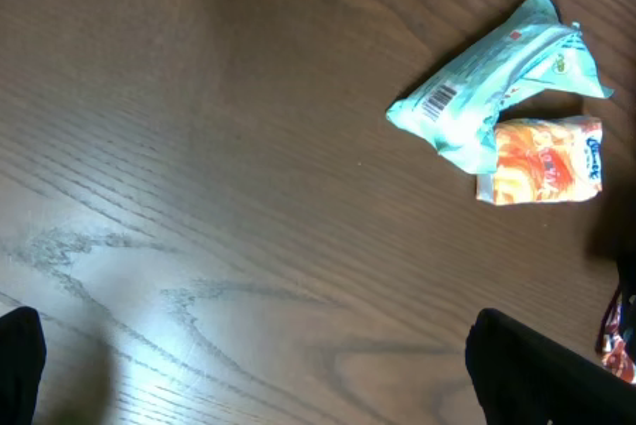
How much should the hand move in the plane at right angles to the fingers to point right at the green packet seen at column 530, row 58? It needs 159 millimeters right and 16 millimeters up.
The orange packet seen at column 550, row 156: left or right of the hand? Right!
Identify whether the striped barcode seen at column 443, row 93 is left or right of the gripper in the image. From what I can see, right.
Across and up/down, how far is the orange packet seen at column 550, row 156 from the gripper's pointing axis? It's 189 millimeters right and 46 millimeters down.
